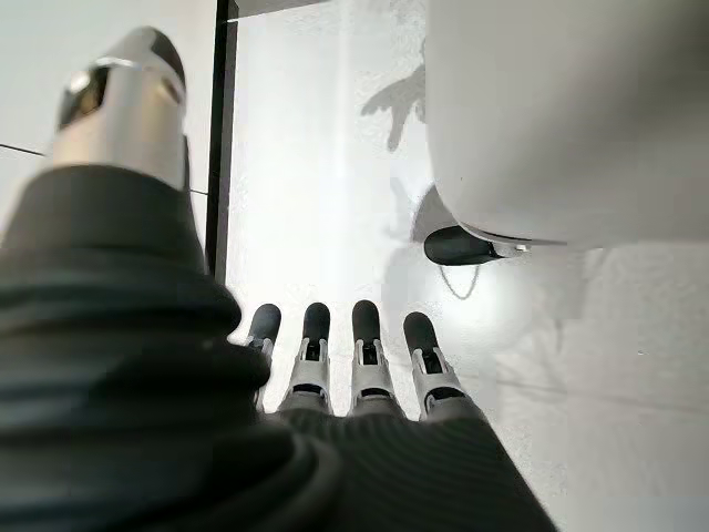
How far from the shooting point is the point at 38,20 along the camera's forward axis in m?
0.363
